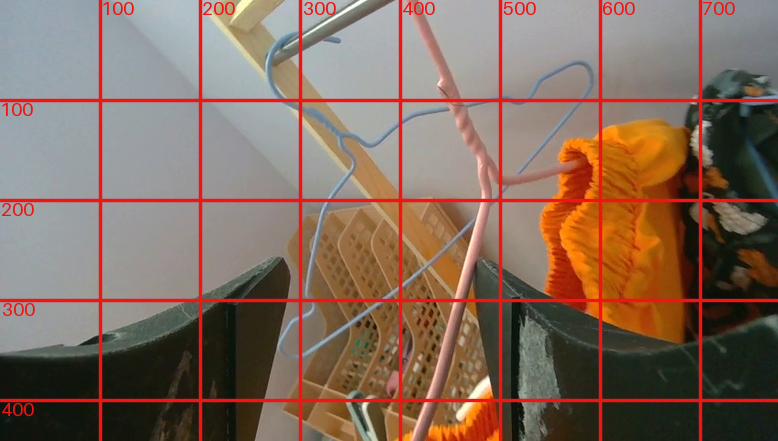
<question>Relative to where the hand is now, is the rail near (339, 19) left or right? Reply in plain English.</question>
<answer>The rail near (339, 19)? left.</answer>
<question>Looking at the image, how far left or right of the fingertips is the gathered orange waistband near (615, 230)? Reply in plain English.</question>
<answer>Around 0.123 meters to the right.</answer>
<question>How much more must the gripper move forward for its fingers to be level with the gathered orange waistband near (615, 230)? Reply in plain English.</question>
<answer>0.051 meters from the fingertips.</answer>
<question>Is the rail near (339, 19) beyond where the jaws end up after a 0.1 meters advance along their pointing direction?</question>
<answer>yes</answer>
